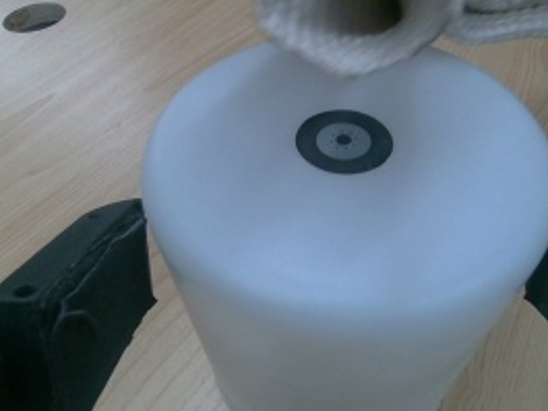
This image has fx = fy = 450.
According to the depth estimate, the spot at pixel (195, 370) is 0.18 meters from the camera.
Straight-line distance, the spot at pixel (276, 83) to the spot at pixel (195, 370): 0.13 meters.
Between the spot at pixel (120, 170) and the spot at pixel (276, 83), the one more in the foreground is the spot at pixel (276, 83).
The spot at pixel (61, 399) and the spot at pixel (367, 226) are 0.05 meters apart.
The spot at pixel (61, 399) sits 0.06 meters from the camera.
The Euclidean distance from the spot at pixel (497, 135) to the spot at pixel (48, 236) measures 0.22 meters.
